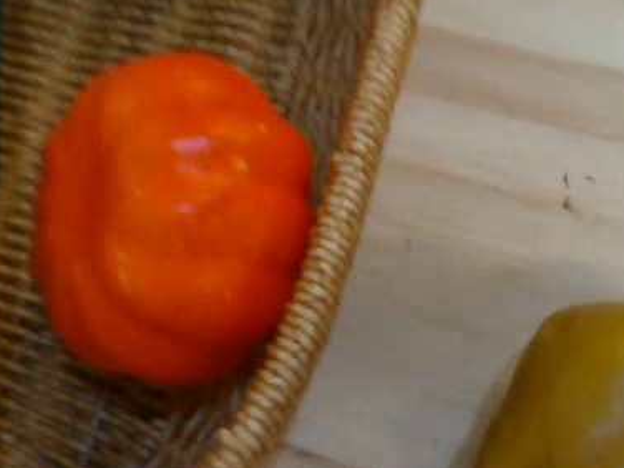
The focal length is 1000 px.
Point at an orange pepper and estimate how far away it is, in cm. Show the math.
Location: (175, 214)
Endpoints: (146, 381), (201, 54)
Size in the image = sqrt((201 - 146)**2 + (381 - 54)**2) = 332 px
Physical size ~ 8.1 cm
Distance = focal length * physical size / size in the image = 1000 * 8.1 / 332 = 24.4 cm
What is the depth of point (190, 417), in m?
0.28
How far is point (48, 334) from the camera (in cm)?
29.3
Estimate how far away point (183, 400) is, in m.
0.28
